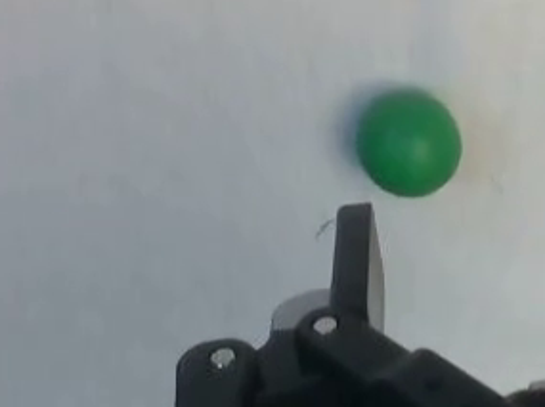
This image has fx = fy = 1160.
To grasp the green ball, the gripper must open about 42 millimetres.
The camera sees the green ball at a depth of 460 millimetres.
